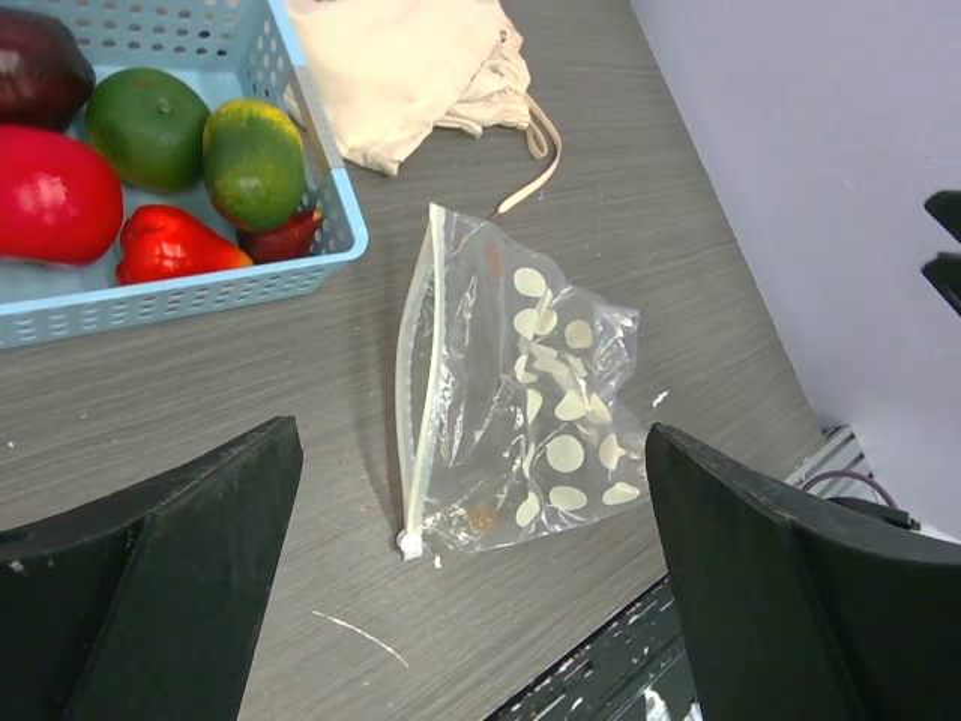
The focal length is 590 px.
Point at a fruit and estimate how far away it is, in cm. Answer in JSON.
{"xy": [144, 116], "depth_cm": 35.4}
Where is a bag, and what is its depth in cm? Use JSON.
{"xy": [521, 446], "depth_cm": 44.0}
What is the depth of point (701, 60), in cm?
82.9
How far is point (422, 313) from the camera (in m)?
0.44
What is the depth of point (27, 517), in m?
0.32
